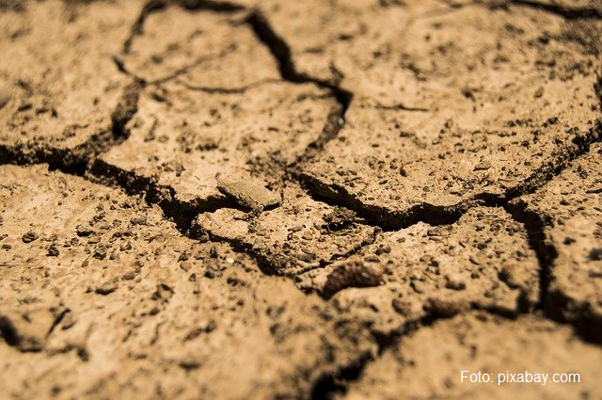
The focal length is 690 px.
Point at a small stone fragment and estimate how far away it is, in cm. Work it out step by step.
Position in the image: (248, 193)
Endpoints: (217, 182), (279, 203)
Apparent size = √((279 − 217)² + (203 − 182)²) = 65 px
Real size ≈ 2.8 cm
Distance from the camera = focal length × real size ÷ apparent size = 690 × 2.8 ÷ 65 = 29.7 cm
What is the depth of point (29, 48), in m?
0.378
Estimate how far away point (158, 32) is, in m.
0.392
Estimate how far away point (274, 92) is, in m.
0.350
